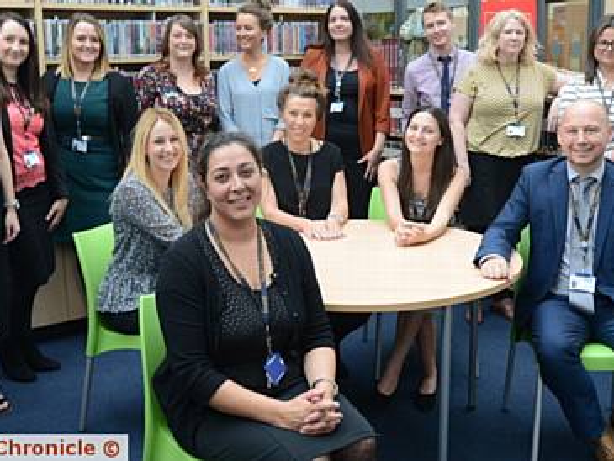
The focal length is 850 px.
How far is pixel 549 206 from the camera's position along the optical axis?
9.28 ft

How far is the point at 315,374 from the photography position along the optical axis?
2.17 metres

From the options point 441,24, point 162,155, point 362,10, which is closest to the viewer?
point 162,155

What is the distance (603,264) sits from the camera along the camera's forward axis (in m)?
2.81

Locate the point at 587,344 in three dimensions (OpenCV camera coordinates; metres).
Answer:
(0.93, 0.37, 2.78)

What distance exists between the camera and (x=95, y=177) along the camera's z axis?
4.03 m

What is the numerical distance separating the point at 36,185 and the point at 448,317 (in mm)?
2007

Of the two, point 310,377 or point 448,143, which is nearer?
point 310,377

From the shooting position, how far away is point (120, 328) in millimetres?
3019

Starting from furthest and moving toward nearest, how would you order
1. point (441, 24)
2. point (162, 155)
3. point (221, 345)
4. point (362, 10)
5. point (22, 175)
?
1. point (362, 10)
2. point (441, 24)
3. point (22, 175)
4. point (162, 155)
5. point (221, 345)

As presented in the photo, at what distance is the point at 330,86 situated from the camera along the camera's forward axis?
443 cm

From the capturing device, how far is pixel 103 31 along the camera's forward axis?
4.29 m

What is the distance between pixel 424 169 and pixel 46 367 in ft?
6.51

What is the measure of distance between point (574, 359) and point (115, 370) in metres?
2.15

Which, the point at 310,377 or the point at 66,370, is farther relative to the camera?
the point at 66,370

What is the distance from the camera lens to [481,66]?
4.17 m

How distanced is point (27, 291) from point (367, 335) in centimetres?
168

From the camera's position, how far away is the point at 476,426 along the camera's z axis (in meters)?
3.27

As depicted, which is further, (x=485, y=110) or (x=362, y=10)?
(x=362, y=10)

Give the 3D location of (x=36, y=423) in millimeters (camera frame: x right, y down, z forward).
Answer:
(-1074, 764, 3371)

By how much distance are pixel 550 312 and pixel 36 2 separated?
2.90 metres

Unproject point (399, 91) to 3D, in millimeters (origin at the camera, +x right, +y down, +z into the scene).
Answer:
(609, -913, 5564)

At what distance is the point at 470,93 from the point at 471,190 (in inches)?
19.7
